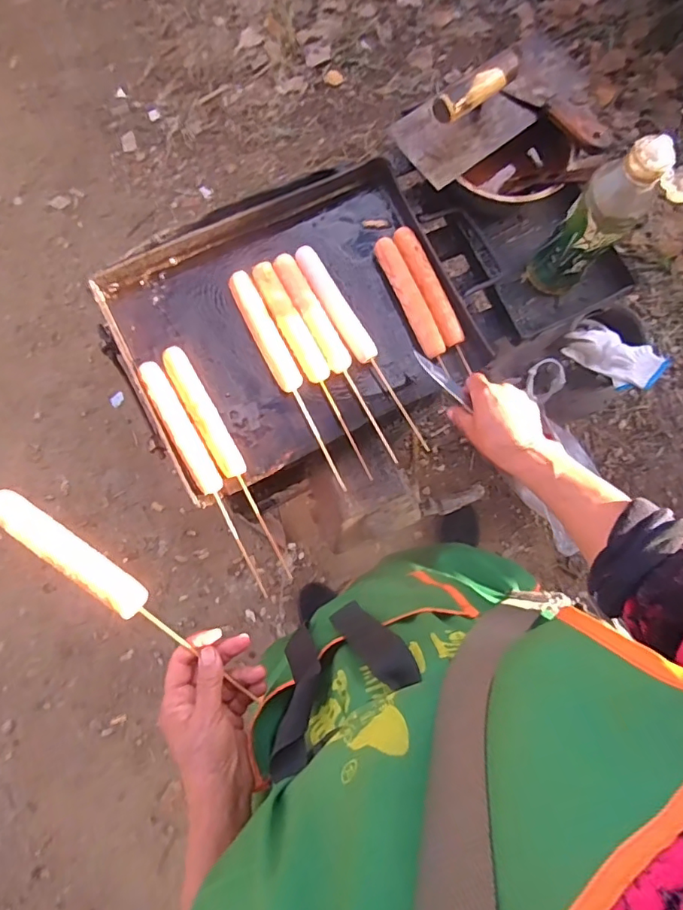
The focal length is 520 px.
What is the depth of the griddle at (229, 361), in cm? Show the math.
Opposite edges: (134, 394), (431, 244)
Physical size ≈ 41.3 cm
Size in pixels = sqrt((431 - 134)^2 + (394 - 244)^2) = 333 px
Distance = focal length * physical size / size in pixels = 520 * 41.3 / 333 = 64.5 cm
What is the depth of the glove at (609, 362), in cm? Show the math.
Opposite edges: (565, 336), (662, 375)
Physical size ≈ 19.8 cm
Size in pixels = sqrt((662 - 565)^2 + (375 - 336)^2) = 105 px
Distance = focal length * physical size / size in pixels = 520 * 19.8 / 105 = 98.1 cm
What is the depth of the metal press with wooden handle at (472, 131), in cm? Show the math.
Opposite edges: (422, 177), (522, 106)
Physical size ≈ 14.7 cm
Size in pixels = sqrt((522 - 422)^2 + (177 - 106)^2) = 123 px
Distance = focal length * physical size / size in pixels = 520 * 14.7 / 123 = 62.1 cm
